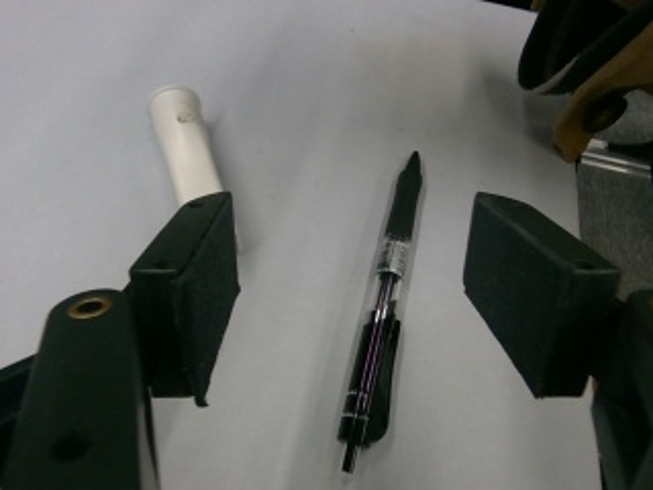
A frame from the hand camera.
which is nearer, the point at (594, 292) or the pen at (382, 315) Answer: Going with the point at (594, 292).
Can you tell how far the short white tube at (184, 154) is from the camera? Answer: It's roughly 0.192m from the lens.
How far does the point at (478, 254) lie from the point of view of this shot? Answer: I'd say 0.103m.
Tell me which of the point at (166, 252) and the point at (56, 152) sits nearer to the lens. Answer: It's the point at (166, 252).
